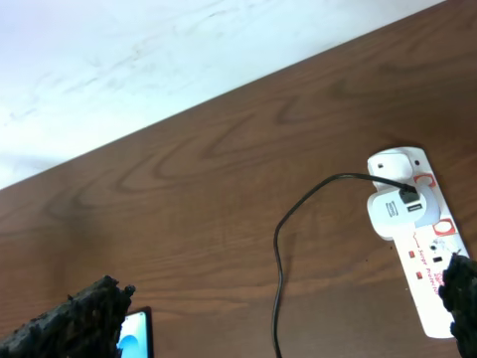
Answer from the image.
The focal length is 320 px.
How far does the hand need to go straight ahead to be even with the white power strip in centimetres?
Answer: roughly 20.3 centimetres
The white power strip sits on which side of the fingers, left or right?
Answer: right
